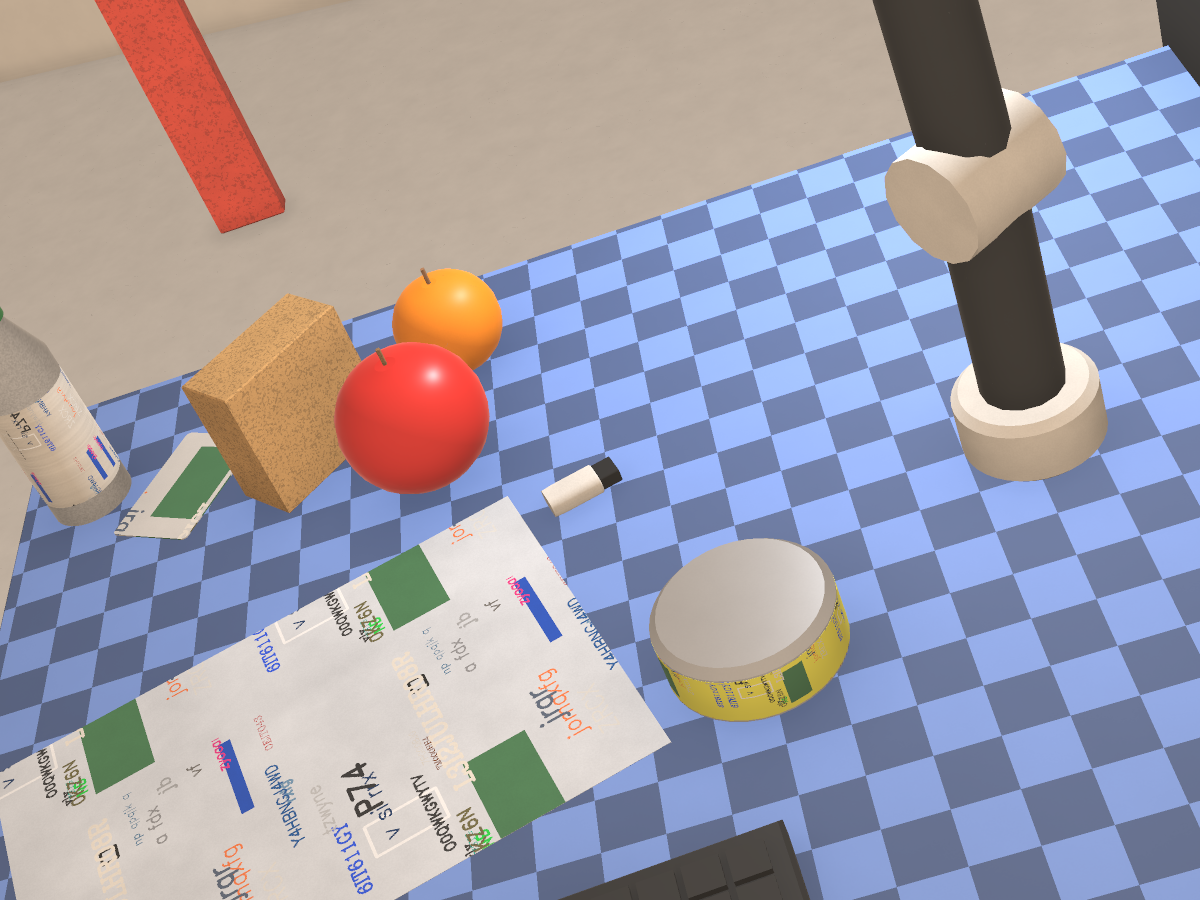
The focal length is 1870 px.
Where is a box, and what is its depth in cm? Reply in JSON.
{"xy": [278, 400], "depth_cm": 100.7}
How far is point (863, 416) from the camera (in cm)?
93.9
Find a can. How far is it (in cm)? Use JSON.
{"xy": [750, 629], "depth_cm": 80.4}
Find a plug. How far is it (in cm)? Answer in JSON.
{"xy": [581, 486], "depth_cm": 95.2}
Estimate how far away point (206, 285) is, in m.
3.066
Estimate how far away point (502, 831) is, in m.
0.810
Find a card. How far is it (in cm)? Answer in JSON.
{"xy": [178, 492], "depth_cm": 108.0}
